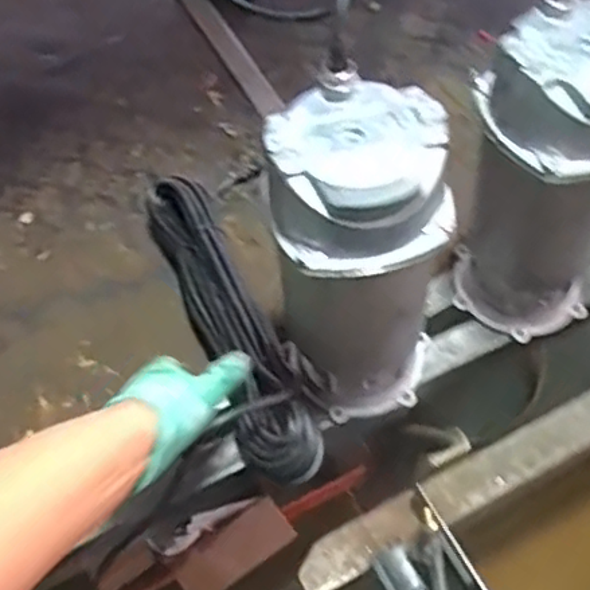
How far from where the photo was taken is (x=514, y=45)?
54.3 cm

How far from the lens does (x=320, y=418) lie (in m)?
0.700

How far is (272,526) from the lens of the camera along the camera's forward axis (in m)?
1.273

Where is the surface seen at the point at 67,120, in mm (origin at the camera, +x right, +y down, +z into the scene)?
(-290, -223, 975)

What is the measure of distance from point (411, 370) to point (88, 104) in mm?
565

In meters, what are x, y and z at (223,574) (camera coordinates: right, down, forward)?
(-0.118, 0.465, 1.248)

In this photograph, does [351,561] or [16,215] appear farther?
[16,215]

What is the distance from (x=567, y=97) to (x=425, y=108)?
0.103 metres

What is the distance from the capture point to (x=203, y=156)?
3.004 ft

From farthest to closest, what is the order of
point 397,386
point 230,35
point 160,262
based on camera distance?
point 230,35 > point 160,262 > point 397,386

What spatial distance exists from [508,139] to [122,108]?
0.561 m

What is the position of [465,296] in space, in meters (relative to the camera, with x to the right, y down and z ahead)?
(0.174, 0.001, 0.761)

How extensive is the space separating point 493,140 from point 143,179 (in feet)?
1.489

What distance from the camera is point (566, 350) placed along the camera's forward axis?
1710mm

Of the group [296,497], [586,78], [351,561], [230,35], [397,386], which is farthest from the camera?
[296,497]

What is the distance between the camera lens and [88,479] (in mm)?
460

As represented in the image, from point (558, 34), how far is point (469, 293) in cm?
28.5

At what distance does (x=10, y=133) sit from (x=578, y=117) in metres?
0.741

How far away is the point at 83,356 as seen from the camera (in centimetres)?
76.4

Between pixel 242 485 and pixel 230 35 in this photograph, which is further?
pixel 242 485

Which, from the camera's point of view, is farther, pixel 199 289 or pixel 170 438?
pixel 199 289

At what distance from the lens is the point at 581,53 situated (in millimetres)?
536

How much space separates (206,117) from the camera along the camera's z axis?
95.8 cm
